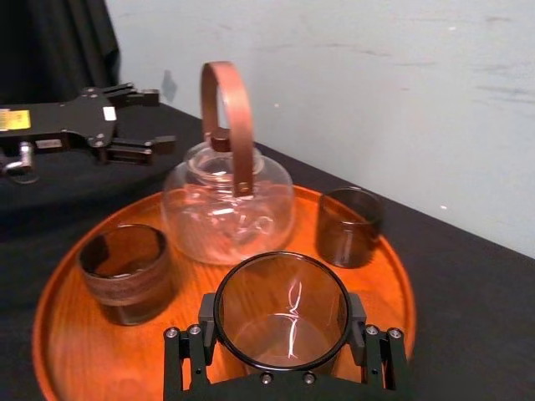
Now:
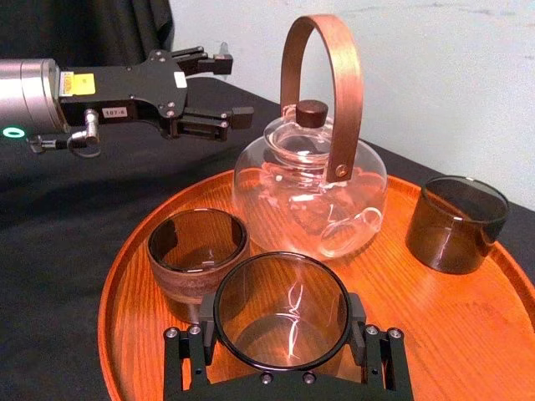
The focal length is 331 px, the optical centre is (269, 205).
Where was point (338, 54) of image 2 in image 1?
[231, 96]
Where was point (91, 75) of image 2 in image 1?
[26, 111]
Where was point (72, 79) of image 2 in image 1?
[7, 116]
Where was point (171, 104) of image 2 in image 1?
[100, 136]
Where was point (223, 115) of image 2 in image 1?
[147, 143]
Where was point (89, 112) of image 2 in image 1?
[24, 144]
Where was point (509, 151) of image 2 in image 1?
[400, 164]
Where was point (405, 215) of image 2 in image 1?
[317, 222]
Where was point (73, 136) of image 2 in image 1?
[8, 166]
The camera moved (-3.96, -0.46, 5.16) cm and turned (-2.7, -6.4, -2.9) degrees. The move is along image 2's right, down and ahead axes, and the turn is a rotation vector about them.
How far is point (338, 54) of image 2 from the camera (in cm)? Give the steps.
In image 1: (231, 96)
Lens distortion: small
Without the rotation = (231, 96) rotated by (2.7, 6.4, 2.9) degrees = (274, 78)
Disparity in x = 274 - 338 = -64 px
Pixels from centre = 274 - 269 = 5 px
Depth = (focal length * move right - pixels from centre * move ahead) / disparity = (331 * (-3.96) - 5 * 5.16) / (-64) = (-1310.76 - 25.8) / (-64) = -1336.56 / (-64) = 20.9 cm
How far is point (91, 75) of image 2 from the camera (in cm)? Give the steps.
In image 1: (26, 111)
Lens distortion: small
Without the rotation = (26, 111) rotated by (2.7, 6.4, 2.9) degrees = (81, 91)
Disparity in y = 91 - 75 = 16 px
Pixels from centre = 91 - 205 = -114 px
Depth = (focal length * move down - pixels from centre * move ahead) / disparity = (331 * (-0.46) - (-114) * 5.16) / 16 = (-152.26 - (-588.24)) / 16 = 435.98 / 16 = 27.2 cm
